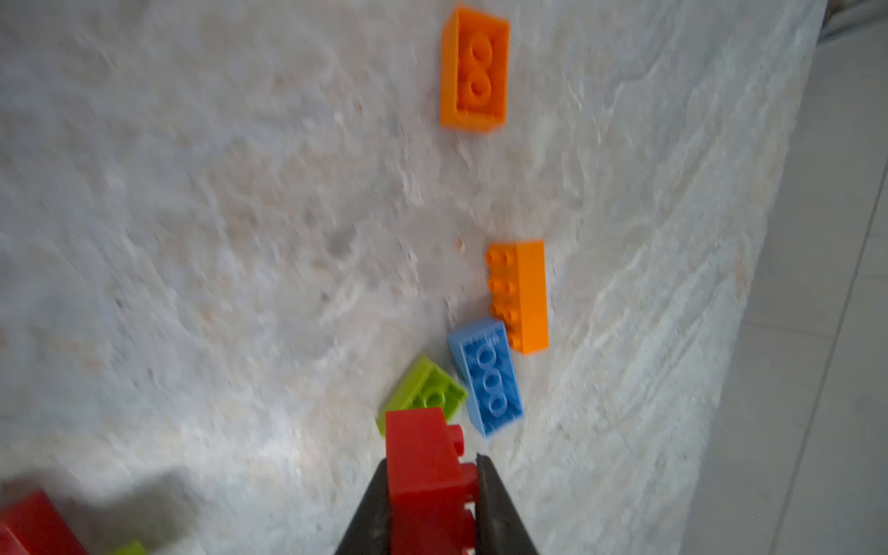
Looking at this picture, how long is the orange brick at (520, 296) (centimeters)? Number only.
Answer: 6.3
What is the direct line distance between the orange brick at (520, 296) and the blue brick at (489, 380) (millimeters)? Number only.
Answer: 55
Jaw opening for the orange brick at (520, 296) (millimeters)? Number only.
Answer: 34
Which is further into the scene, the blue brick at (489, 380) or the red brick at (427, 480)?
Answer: blue brick
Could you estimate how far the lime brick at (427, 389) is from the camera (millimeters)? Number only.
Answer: 182
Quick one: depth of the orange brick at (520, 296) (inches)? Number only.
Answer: 7.2
